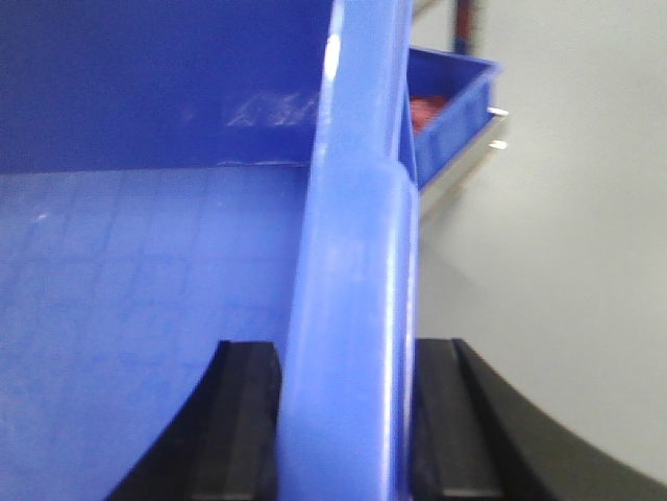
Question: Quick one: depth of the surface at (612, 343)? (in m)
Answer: Looks like 1.046 m.

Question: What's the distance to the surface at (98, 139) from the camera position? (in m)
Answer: I'd say 0.260 m.

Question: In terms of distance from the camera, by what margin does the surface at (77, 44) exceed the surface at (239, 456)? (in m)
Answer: Around 0.181 m, I think.

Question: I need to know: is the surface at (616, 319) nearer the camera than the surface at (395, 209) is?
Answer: nope

